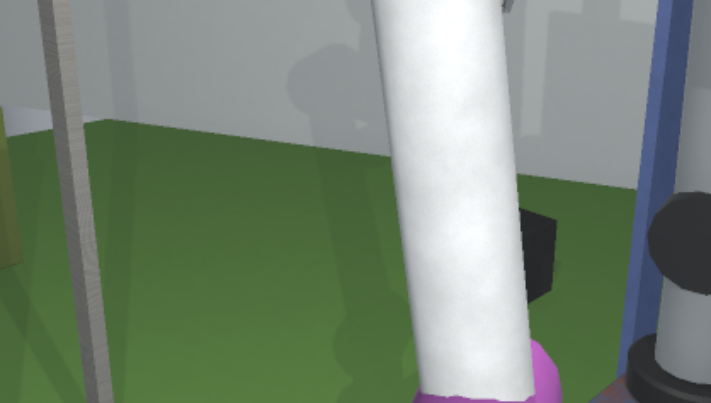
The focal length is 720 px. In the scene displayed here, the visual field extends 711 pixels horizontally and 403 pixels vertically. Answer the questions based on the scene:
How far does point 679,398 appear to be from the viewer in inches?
26.86

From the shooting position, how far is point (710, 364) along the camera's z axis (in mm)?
687

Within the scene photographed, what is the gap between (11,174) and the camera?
2.681 m

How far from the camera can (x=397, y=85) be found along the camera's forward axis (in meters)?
0.387

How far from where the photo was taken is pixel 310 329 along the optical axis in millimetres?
2363

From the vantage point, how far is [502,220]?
15.90 inches

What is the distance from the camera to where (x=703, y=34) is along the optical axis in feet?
1.964

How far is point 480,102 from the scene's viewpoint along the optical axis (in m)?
0.379
